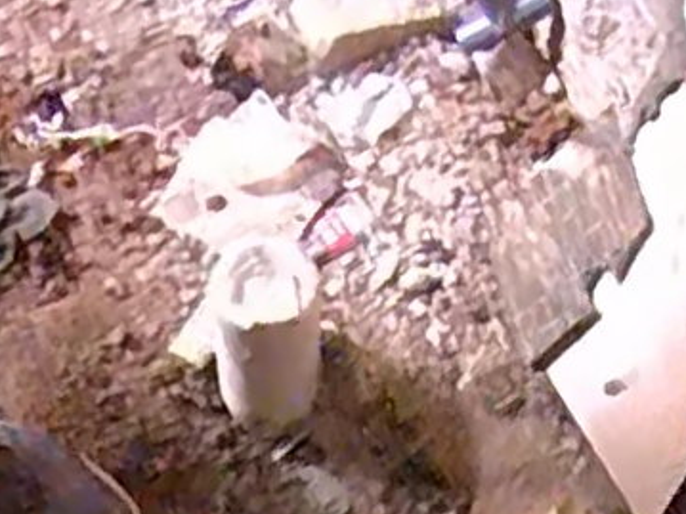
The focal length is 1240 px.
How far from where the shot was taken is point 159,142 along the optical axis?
3.967 ft

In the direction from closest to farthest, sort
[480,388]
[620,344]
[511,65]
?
[620,344] < [480,388] < [511,65]

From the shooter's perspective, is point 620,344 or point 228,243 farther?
point 228,243

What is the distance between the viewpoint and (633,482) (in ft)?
3.253

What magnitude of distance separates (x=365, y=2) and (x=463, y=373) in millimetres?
402

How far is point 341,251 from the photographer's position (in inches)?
45.57

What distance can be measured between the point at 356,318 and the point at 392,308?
3.4 centimetres

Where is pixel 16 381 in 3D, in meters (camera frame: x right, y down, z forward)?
(-0.279, 0.106, 1.078)

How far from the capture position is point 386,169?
119.9cm

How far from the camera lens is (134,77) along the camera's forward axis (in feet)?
4.104

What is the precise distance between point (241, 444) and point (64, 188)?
0.298 m

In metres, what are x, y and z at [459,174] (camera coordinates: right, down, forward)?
(0.112, -0.079, 1.188)

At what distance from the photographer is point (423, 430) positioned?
1.119 m

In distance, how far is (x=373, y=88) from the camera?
123.3 cm

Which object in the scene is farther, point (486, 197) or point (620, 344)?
point (486, 197)

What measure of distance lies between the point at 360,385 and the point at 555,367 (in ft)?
0.585

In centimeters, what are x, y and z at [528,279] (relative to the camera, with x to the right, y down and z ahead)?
(16.2, 2.0, 108.2)

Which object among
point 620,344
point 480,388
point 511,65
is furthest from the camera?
point 511,65

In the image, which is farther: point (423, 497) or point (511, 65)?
point (511, 65)

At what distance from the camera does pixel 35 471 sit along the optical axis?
1.042 m

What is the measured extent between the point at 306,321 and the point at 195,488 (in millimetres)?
205

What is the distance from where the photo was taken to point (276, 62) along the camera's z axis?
124.6 cm

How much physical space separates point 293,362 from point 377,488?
0.165 meters
